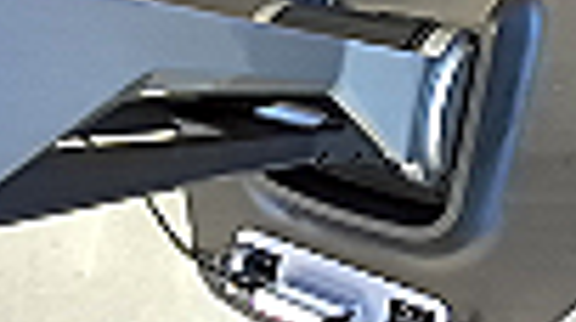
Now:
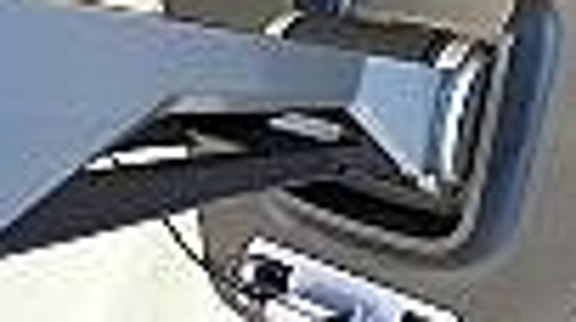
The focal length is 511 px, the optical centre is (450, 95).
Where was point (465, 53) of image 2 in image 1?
[448, 42]
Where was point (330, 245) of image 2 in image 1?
[318, 234]
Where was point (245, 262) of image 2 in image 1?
[234, 251]
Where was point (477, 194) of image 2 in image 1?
[458, 185]
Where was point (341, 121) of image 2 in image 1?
[323, 108]
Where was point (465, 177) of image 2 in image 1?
[450, 167]
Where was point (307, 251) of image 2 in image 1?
[295, 240]
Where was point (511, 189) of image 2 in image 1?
[495, 176]
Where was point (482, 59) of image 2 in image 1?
[466, 48]
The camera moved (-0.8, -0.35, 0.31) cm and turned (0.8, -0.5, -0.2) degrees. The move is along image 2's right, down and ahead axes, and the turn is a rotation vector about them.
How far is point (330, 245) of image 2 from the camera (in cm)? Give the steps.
Same point in image 1: (318, 234)
Lens distortion: small
With the camera's turn undone = (318, 234) rotated by (-0.8, 0.5, 0.2) degrees = (322, 241)
Parallax in x = 322 − 330 = -8 px, too small to triangulate
Estimated depth ≈ 46.1 cm
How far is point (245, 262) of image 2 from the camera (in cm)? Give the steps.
Same point in image 1: (234, 251)
Lens distortion: small
With the camera's turn undone = (234, 251) rotated by (-0.8, 0.5, 0.2) degrees = (238, 257)
Parallax in x = 238 − 245 = -7 px, too small to triangulate
Estimated depth ≈ 49.0 cm
